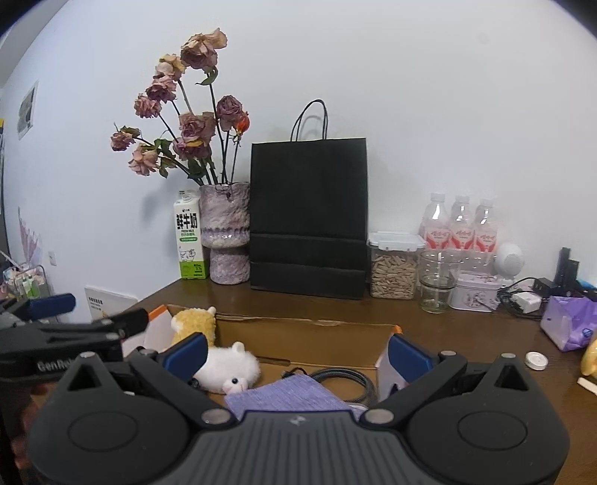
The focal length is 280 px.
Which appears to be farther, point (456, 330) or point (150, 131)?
point (150, 131)

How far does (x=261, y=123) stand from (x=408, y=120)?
0.36m

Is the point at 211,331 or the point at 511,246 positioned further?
the point at 511,246

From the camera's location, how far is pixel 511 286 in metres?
0.52

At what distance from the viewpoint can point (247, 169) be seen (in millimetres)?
680

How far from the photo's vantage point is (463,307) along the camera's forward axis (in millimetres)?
498

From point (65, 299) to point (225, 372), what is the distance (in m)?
0.19

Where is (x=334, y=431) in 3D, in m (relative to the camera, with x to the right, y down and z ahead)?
(0.007, 0.034, 0.051)

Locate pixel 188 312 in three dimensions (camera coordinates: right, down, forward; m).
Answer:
(-0.145, 0.055, 0.339)

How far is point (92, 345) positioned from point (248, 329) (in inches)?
10.02

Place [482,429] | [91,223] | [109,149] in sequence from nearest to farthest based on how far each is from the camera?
[482,429], [109,149], [91,223]

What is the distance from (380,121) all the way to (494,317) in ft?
1.63

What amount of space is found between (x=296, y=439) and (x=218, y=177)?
636mm

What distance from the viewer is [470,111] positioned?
1.585 feet

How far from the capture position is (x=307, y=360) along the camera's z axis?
1.187 ft

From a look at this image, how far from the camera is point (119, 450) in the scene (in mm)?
37

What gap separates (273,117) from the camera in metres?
0.62

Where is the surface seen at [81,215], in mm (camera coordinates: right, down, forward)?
(-968, -239, 931)

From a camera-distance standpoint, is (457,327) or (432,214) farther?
(432,214)

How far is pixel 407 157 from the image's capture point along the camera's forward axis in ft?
1.86

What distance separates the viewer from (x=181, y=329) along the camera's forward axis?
318 mm

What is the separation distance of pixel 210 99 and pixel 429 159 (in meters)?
0.60

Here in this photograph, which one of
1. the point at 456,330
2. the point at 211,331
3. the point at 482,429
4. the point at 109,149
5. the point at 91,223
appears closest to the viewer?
the point at 482,429
